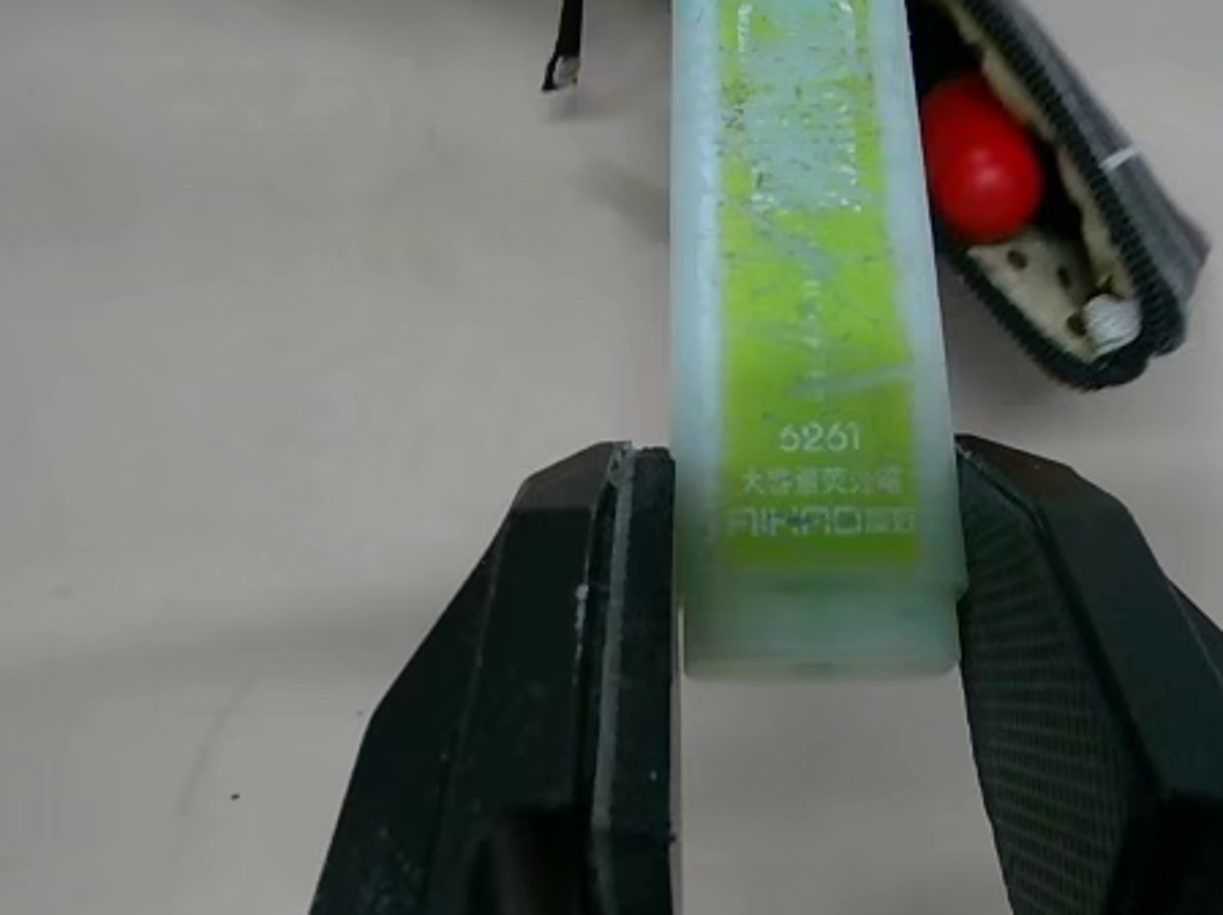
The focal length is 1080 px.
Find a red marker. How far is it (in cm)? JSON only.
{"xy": [981, 162], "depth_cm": 18.4}
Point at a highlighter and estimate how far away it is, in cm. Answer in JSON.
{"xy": [813, 227], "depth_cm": 9.9}
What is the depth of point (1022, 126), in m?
0.19
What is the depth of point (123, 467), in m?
0.18
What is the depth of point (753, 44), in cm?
10.8
